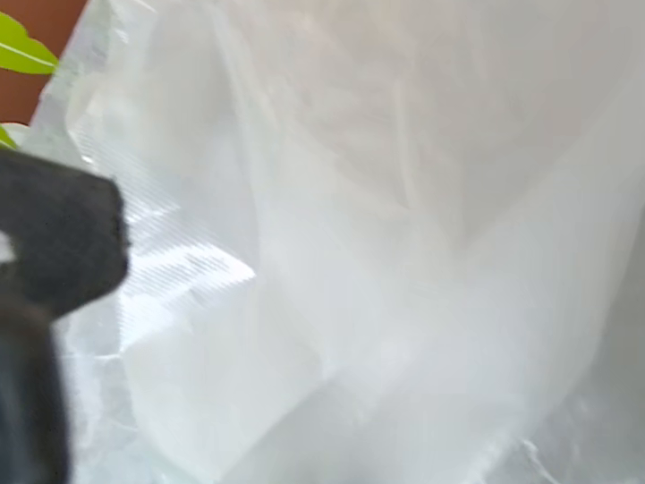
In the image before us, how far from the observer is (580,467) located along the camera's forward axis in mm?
156

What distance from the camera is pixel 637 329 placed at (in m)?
0.155

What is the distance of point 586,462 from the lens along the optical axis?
0.509 feet

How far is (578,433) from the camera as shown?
158 millimetres

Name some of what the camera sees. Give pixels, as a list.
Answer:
- plastic carrier bag (487, 69)

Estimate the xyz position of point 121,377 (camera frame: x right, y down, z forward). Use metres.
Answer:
(-0.095, 0.059, 0.291)

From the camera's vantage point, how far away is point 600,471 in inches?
6.01

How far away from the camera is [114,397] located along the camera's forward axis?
29.1 centimetres

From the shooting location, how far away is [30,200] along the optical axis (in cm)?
8.4

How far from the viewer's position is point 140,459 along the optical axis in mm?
266
